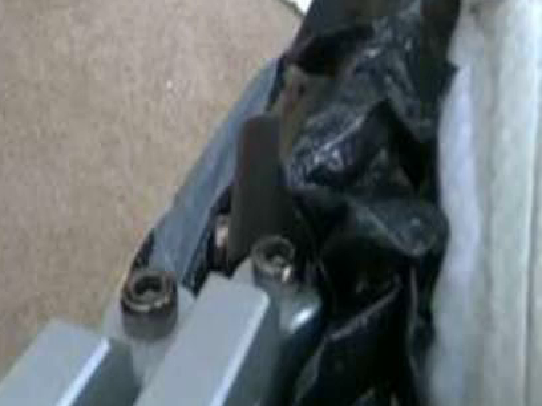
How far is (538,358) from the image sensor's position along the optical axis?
0.089 metres

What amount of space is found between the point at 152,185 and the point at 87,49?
10.1 centimetres

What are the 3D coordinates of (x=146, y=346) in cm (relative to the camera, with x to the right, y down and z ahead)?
(-1.8, 1.5, 9.5)

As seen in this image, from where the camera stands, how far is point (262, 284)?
100 mm

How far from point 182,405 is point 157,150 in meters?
0.471

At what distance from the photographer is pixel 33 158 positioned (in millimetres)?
481

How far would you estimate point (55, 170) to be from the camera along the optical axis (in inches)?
19.20

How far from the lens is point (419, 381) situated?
9.6 centimetres

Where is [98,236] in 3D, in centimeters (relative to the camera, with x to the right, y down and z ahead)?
(-12.8, 1.8, 49.0)

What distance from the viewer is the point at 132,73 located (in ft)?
1.796

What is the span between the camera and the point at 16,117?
19.06 inches

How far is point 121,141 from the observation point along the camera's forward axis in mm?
524

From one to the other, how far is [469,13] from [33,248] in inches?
16.07

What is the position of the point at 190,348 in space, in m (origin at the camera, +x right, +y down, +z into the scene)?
(-0.010, 0.014, 0.084)

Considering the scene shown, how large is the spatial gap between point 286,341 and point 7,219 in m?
0.408

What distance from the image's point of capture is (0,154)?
0.470 metres
